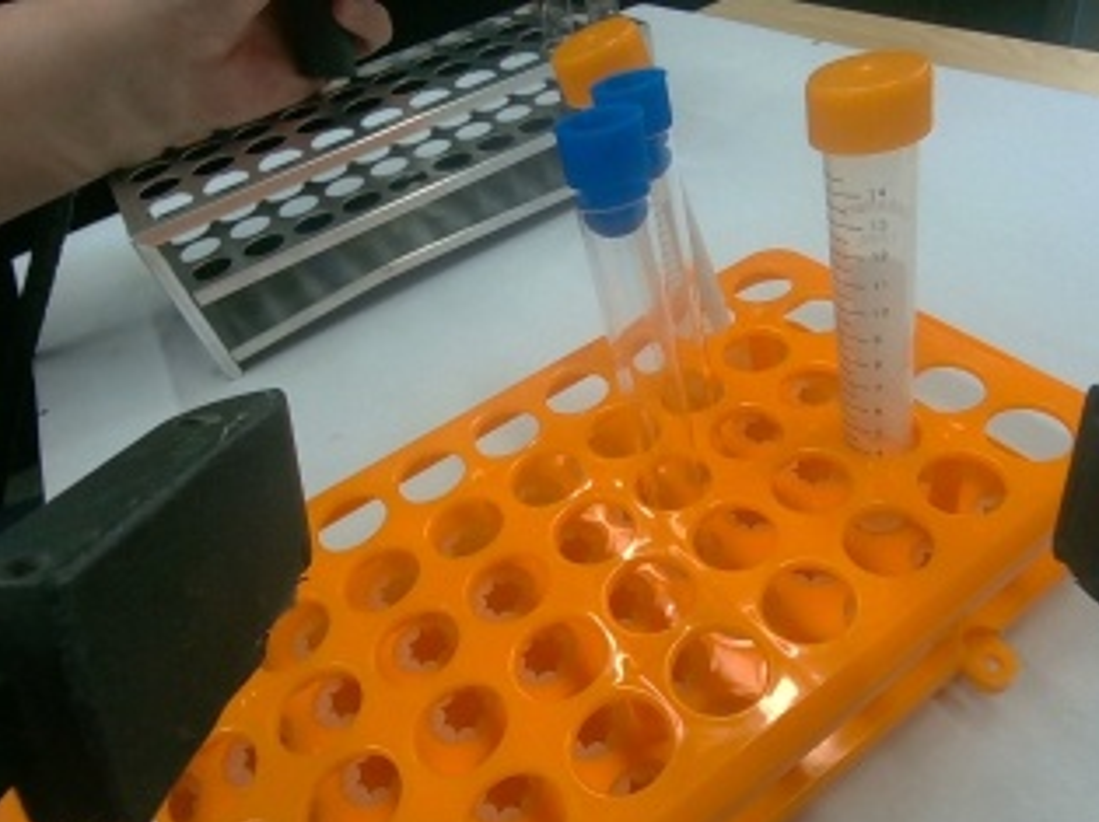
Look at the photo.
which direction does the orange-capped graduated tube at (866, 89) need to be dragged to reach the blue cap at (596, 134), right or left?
Left
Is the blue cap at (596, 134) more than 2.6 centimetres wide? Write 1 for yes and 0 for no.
0
